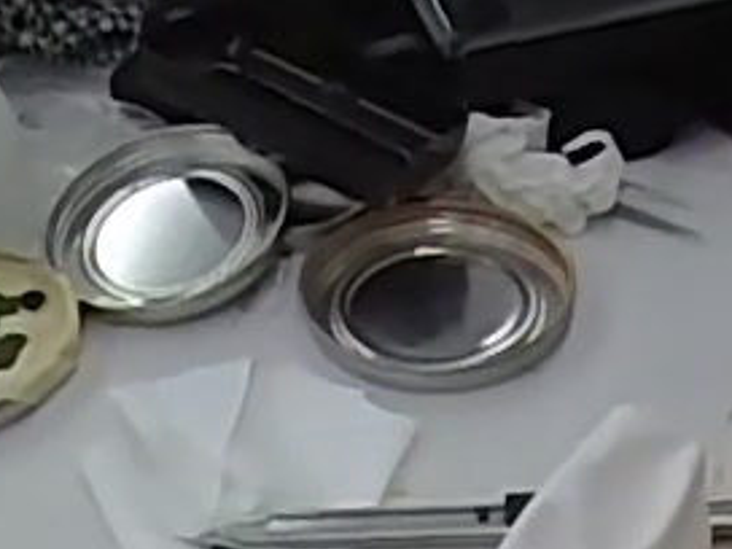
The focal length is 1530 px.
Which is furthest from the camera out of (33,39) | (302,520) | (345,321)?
(33,39)

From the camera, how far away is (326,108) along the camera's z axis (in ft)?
1.658

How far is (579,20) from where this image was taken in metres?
0.507

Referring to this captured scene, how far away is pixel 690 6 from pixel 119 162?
0.641ft

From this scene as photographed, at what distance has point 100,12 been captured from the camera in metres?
0.583

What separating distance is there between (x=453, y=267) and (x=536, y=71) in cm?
7.4

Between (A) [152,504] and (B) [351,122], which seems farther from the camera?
(B) [351,122]

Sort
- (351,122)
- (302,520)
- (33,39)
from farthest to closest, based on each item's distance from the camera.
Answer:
(33,39), (351,122), (302,520)

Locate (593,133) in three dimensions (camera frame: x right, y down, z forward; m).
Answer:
(0.071, -0.045, 0.489)

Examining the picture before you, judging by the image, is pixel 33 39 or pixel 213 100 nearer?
pixel 213 100

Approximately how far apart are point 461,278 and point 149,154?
112mm

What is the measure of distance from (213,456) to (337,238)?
10.3cm

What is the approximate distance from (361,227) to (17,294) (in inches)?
4.31

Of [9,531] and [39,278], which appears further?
[39,278]

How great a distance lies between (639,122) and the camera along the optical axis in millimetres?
506

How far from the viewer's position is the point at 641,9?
1.668ft

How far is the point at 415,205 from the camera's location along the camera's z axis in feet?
1.582

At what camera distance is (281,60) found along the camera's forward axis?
20.55 inches

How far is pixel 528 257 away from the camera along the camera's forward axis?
474 millimetres

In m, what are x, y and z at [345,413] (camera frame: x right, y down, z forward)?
(-0.006, 0.038, 0.421)

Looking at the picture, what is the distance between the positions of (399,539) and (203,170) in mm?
167

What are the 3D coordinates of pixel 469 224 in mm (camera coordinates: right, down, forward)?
(32, -16, 488)

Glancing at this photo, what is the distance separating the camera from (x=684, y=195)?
1.615 feet
